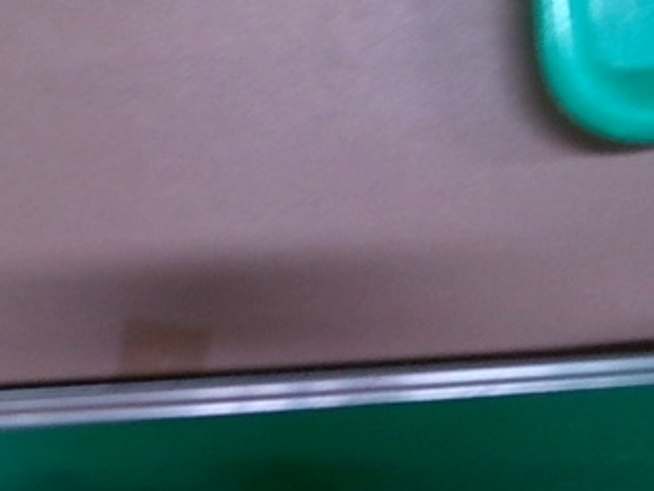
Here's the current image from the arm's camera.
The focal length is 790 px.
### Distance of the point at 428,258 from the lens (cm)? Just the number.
25.8

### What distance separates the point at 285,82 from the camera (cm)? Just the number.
25.1

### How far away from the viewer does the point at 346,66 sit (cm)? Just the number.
25.1

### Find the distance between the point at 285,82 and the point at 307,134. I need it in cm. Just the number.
1.7

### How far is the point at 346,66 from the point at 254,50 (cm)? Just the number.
2.9

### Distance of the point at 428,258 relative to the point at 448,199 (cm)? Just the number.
2.0

